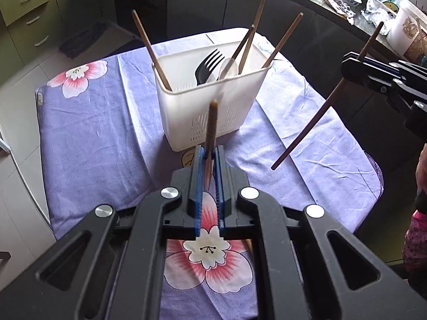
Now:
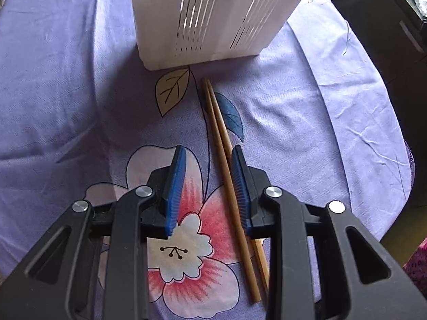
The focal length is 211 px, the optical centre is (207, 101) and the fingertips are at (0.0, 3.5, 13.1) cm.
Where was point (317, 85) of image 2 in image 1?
[280, 139]
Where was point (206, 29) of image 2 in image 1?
[205, 128]
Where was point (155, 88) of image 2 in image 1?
[181, 161]
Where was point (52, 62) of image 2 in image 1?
[109, 152]
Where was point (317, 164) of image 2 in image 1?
[287, 188]
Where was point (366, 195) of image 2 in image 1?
[331, 201]
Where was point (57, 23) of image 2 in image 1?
[102, 123]
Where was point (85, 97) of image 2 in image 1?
[140, 172]
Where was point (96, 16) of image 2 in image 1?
[131, 118]
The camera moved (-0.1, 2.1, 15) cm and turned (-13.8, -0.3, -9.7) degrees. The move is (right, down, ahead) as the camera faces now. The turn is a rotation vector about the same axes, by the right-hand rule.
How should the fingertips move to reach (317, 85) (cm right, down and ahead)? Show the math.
In image 1: (280, 139)
Lens distortion: too large to triangulate
Estimated depth ≈ 23.0 cm
Right of the camera ≈ 13.3 cm
Down from the camera ≈ -1.8 cm
From the fingertips = (right, down, depth) - fingertips = (13.3, -1.8, 23.0) - (0.0, 3.5, 13.1) = (13.3, -5.3, 9.9) cm
Would closing now pinch that exact spot? no
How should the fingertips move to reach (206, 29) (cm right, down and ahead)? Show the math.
In image 1: (205, 128)
Lens distortion: small
With the camera's turn undone = (205, 128) rotated by (13.8, 0.3, 9.7) degrees = (206, 77)
Parallax in y = 77 - 29 = 48 px
Pixels from centre = 77 - 101 = -24 px
Depth = (focal length · move down - pixels from centre · move ahead) / parallax = (211 · 2.1 - (-24) · 15) / 48 = (443.1 - (-360)) / 48 = 803.1 / 48 = 16.7 cm
Right of the camera ≈ -0.1 cm
Down from the camera ≈ -5.9 cm
From the fingertips = (right, down, depth) - fingertips = (-0.1, -5.9, 16.7) - (0.0, 3.5, 13.1) = (-0.1, -9.4, 3.6) cm
Would closing now pinch that exact spot? no
